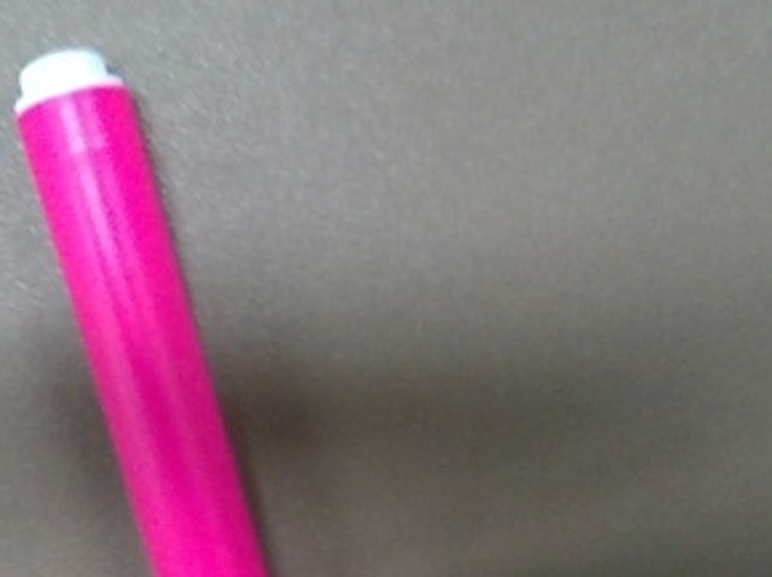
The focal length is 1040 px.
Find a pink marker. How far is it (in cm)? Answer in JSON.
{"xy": [76, 118], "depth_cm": 12.6}
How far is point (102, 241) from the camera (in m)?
0.128
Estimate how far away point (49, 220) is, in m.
0.131
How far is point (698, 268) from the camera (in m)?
0.140
